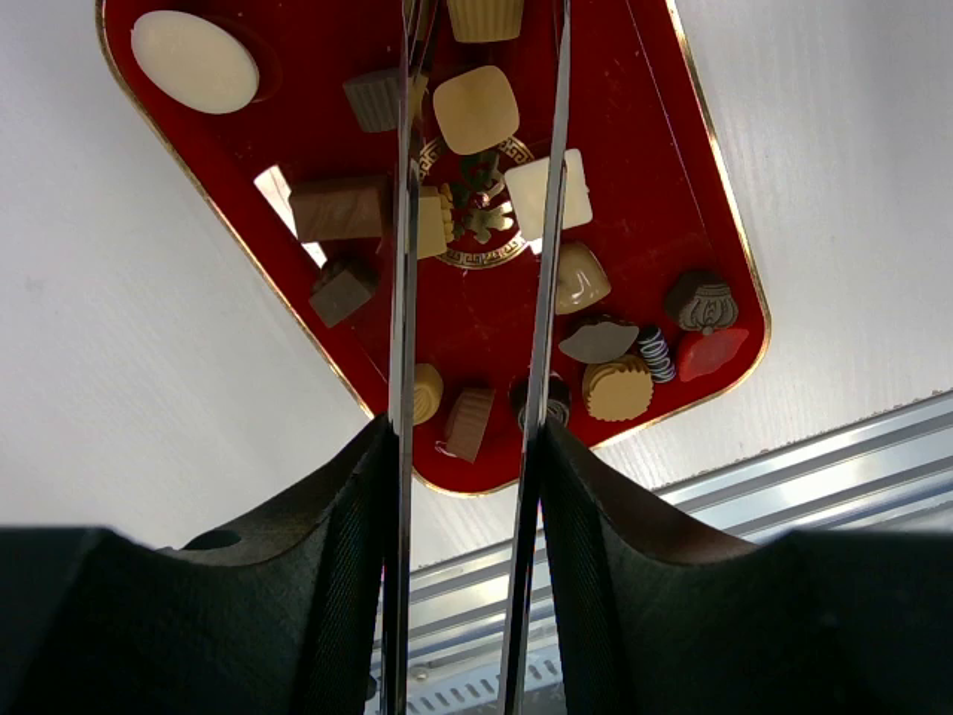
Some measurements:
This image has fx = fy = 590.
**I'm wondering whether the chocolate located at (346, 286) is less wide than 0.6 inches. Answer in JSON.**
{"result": false}

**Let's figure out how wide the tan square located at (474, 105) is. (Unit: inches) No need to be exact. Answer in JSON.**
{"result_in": 1}

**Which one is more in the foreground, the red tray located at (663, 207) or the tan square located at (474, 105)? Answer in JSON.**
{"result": "tan square"}

